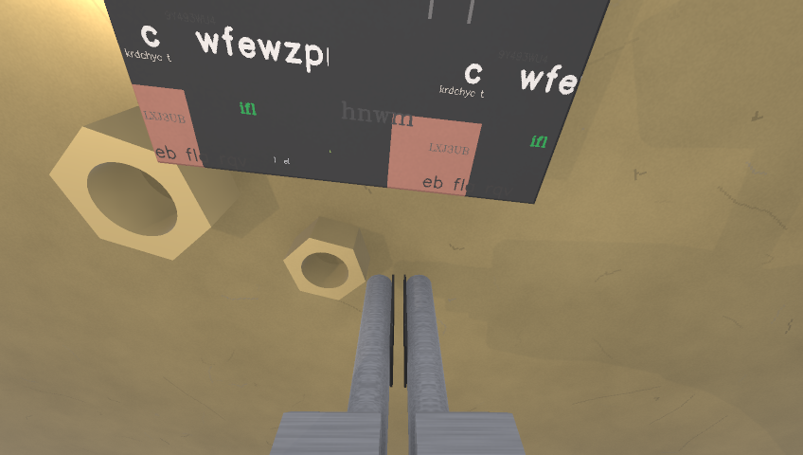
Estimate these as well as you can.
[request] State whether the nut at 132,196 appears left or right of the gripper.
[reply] left
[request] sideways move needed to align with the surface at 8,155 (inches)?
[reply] 5.2 inches to the left
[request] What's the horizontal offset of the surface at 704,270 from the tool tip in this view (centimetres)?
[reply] 11.6 centimetres to the right
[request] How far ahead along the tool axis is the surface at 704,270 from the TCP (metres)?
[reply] 0.006 metres
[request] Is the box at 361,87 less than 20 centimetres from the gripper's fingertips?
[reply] yes
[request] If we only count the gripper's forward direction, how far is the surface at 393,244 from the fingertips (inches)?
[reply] 0.4 inches
